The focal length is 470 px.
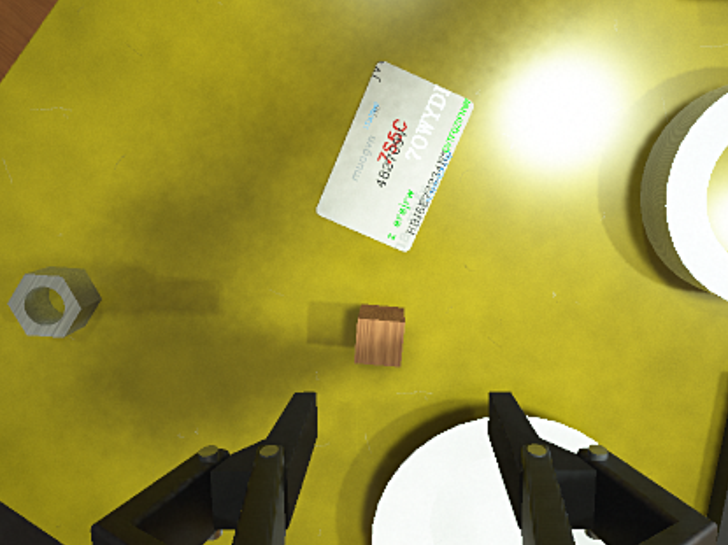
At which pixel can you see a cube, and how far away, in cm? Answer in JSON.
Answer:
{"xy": [379, 335], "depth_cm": 23.6}

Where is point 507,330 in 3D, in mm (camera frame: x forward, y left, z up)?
(255, -80, -31)

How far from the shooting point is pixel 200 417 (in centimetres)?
28.1

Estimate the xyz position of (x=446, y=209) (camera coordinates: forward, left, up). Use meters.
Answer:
(0.242, -0.045, 0.034)

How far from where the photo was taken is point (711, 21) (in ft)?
0.684

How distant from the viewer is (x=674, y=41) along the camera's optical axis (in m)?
0.212

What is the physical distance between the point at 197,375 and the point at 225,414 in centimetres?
2.7

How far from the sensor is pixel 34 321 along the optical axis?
10.02 inches

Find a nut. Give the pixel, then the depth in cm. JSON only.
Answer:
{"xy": [41, 307], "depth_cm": 26.3}

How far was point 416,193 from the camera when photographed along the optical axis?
0.240 metres

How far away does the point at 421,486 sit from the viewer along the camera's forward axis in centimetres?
26.9

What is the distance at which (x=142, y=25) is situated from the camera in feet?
0.757

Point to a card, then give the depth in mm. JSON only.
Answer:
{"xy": [393, 156], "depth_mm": 236}

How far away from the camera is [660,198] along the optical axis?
0.701 feet
